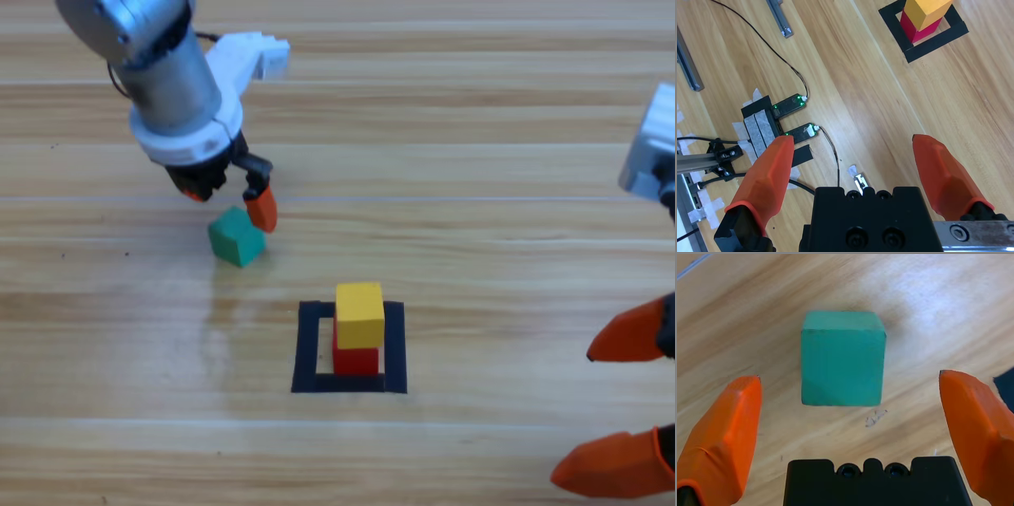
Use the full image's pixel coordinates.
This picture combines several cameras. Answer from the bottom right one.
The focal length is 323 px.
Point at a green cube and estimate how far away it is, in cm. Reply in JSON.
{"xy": [842, 358], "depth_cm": 15.4}
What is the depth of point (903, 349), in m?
0.20
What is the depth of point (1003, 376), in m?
0.20
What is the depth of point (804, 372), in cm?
15.7
